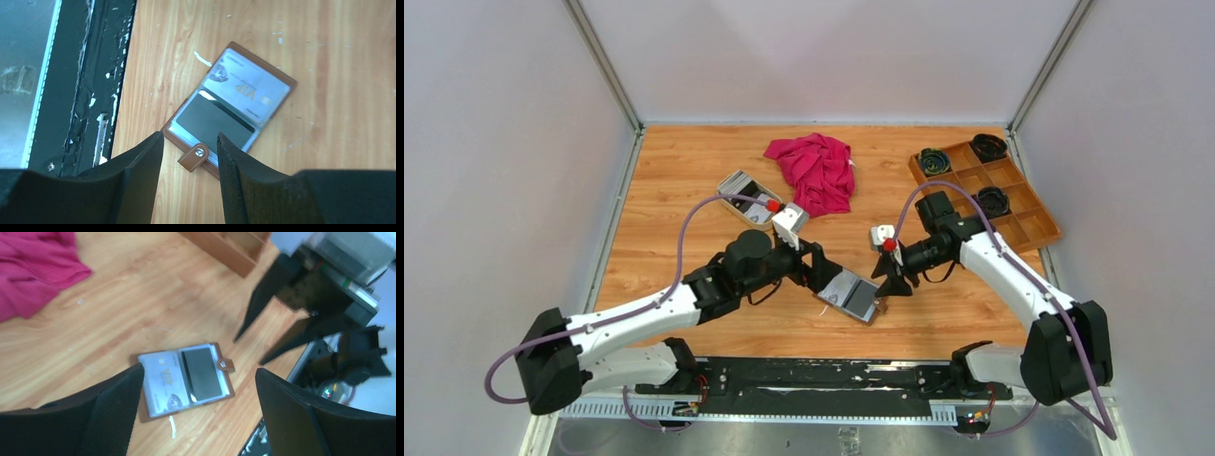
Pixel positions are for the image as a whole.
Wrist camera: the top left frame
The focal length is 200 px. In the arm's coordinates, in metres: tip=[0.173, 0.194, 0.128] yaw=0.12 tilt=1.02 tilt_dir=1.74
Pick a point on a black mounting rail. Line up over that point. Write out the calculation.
Black mounting rail: pixel (93, 84)
Going straight down, the gripper lands at: (196, 139)
Gap right in the picture ≈ -0.153 m
Gap up in the picture ≈ 0.078 m
Picture right, in the arm's axes = (cos(yaw), sin(yaw)) = (cos(0.12), sin(0.12)) = (0.993, 0.120)
Picture up, in the arm's axes = (-sin(yaw), cos(yaw)) = (-0.120, 0.993)
Move = gap right * picture right + gap up * picture up = -0.153 * (0.993, 0.120) + 0.078 * (-0.120, 0.993) = (-0.161, 0.059) m
Target = tip + move = (0.173, 0.194) + (-0.161, 0.059) = (0.012, 0.253) m
Distance to move = sqrt((-0.161)^2 + 0.059^2) = 0.171 m
Lined up already (within 0.02 m)? 0.171 >= 0.02, so no
